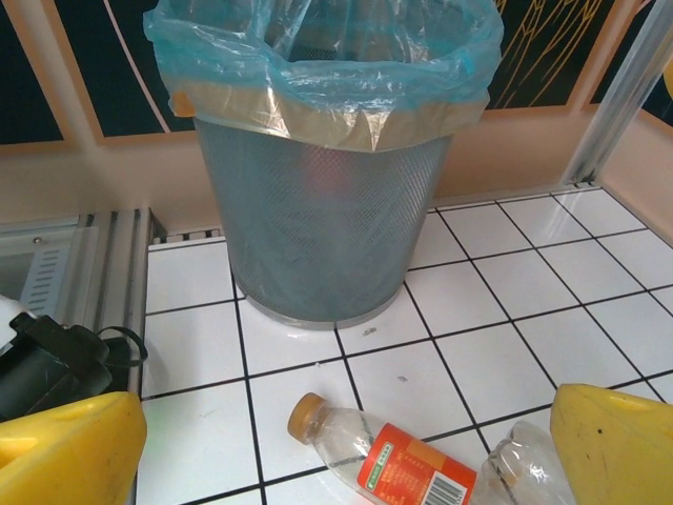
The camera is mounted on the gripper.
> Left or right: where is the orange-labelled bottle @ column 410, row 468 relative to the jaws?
The answer is right.
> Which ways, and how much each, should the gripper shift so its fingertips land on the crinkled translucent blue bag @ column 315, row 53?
2 centimeters left, 7 centimeters up and 42 centimeters forward to get there.
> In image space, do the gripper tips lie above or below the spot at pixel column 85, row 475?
In the picture, the gripper tips are above the spot at pixel column 85, row 475.
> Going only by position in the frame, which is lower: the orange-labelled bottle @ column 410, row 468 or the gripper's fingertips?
The orange-labelled bottle @ column 410, row 468 is lower in the frame.
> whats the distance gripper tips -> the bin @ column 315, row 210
24 centimeters in a straight line.
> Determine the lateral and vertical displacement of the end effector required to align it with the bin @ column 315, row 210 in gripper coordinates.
In gripper coordinates, pointing the fingers straight at the bin @ column 315, row 210 calls for a shift of 2 centimeters left and 4 centimeters down.
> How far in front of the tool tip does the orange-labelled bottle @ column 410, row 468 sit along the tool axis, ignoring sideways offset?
Around 13 centimeters to go.
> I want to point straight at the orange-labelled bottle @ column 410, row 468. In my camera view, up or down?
Go down.
